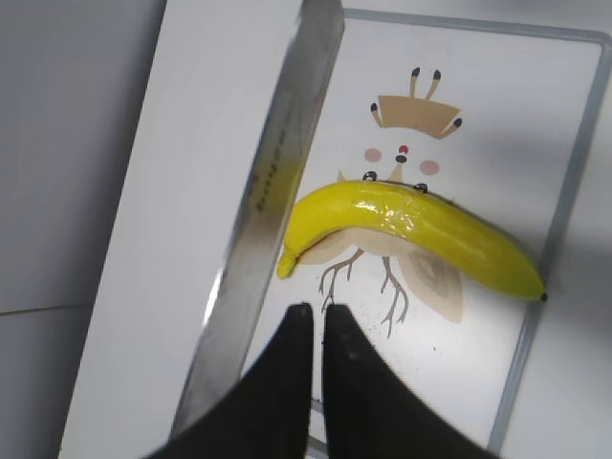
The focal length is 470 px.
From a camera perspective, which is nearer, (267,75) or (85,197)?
(267,75)

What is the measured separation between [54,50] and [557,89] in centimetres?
38.6

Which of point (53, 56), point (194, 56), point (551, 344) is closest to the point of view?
point (551, 344)

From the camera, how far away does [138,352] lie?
1.420 ft

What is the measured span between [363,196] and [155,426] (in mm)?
281

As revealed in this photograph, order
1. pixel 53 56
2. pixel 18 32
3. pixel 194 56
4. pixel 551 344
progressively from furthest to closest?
1. pixel 194 56
2. pixel 53 56
3. pixel 18 32
4. pixel 551 344

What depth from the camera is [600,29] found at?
311 mm

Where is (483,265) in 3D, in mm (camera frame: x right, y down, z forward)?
(110, 32, 294)

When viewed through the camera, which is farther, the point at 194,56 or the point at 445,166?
the point at 194,56

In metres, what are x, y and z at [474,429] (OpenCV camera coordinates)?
(0.112, 0.144, 0.315)

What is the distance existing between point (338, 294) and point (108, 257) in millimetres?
237

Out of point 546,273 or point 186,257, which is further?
point 186,257

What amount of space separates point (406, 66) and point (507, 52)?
2.70 inches

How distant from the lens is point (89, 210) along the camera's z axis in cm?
46.8

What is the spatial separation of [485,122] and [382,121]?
0.072 m

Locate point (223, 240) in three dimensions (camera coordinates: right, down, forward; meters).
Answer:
(-0.072, 0.024, 0.408)

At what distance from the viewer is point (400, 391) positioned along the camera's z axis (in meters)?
0.079

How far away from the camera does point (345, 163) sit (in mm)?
365

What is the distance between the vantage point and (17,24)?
1.182 ft

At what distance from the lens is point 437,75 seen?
1.130 feet

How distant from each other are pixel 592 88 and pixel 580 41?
33 millimetres

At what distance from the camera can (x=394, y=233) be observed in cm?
31.9

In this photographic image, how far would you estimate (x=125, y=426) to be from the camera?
43.1cm
